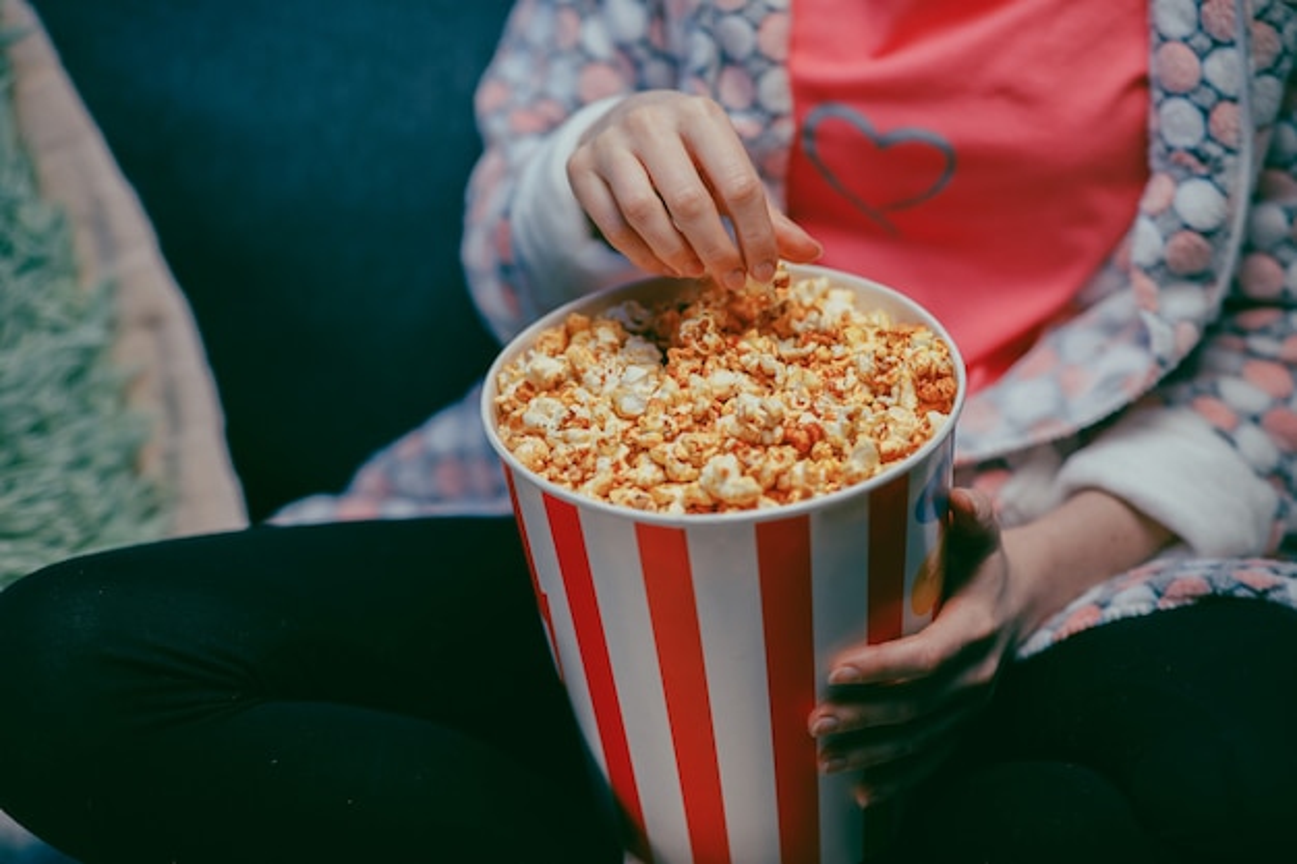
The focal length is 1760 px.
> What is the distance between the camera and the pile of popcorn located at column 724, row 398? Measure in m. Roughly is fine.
About 0.78 metres.
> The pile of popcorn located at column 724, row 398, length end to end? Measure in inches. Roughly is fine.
About 8 inches.
